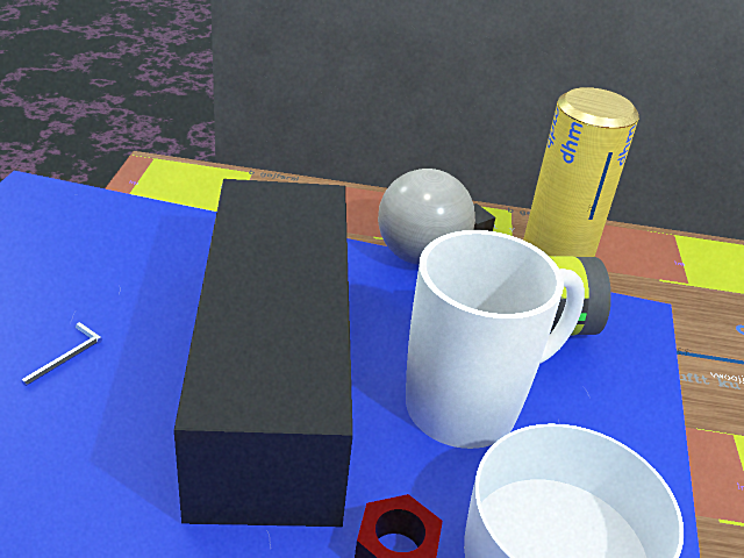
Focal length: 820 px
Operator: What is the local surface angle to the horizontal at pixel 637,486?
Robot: around 88 deg
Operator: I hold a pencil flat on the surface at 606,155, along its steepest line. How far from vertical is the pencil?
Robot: around 0 deg
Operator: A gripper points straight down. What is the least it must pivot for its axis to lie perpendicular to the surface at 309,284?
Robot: around 0 deg
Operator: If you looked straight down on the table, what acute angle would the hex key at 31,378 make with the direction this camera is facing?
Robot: around 33 deg
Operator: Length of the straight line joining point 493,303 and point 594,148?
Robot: around 0.129 m
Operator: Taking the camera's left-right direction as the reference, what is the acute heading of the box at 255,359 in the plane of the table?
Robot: around 88 deg
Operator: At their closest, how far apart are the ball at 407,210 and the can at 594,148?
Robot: around 0.040 m
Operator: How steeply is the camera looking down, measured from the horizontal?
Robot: around 38 deg
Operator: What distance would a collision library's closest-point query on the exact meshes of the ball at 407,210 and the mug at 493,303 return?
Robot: around 0.079 m
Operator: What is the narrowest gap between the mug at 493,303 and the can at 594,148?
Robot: around 0.092 m
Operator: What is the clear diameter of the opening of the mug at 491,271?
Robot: around 0.069 m
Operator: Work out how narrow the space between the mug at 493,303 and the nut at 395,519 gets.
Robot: around 0.056 m
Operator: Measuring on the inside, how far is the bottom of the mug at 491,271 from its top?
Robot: around 0.098 m
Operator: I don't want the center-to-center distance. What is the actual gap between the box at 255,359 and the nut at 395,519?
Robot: around 0.010 m
